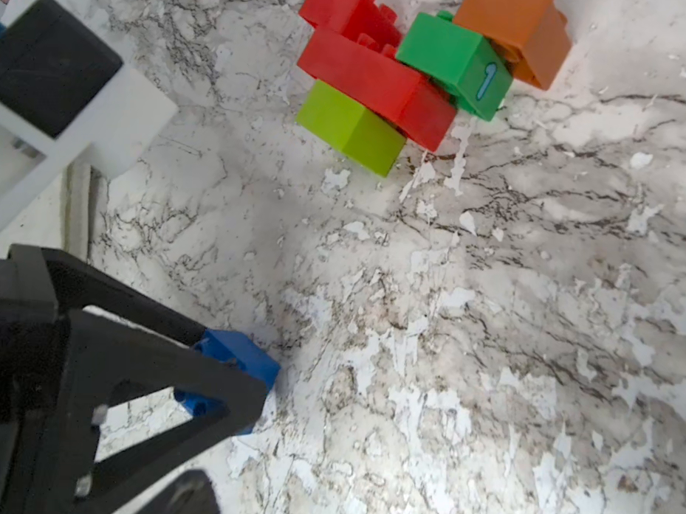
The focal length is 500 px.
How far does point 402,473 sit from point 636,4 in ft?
0.597

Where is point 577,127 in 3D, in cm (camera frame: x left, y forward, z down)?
(-8.5, 16.6, -4.4)

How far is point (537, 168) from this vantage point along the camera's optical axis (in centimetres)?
17.2

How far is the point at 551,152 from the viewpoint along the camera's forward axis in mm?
170

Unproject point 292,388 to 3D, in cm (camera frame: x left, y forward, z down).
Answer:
(1.9, 22.6, 5.2)

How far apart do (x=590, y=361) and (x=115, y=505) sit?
0.509 ft

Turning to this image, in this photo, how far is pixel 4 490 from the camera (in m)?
0.157

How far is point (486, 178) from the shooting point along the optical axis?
0.608ft

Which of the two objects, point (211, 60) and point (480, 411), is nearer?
point (480, 411)

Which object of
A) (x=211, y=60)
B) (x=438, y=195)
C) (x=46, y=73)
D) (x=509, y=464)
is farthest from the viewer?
(x=211, y=60)

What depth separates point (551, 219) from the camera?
0.166 meters

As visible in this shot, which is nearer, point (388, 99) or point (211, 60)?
point (388, 99)

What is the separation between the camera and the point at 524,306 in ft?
0.550

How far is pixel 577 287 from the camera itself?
0.515ft

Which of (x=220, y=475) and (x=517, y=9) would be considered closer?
(x=517, y=9)

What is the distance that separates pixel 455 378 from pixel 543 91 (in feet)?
0.348

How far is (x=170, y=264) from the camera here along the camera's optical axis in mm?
295

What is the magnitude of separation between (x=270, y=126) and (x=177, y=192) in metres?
0.072

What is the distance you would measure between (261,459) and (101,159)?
136 mm

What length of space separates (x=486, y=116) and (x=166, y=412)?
0.675 feet

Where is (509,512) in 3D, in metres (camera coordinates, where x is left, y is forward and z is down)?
(-0.055, 0.160, 0.077)

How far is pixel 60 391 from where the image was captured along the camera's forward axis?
160mm

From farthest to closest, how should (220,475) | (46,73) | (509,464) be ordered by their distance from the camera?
(220,475) > (509,464) > (46,73)
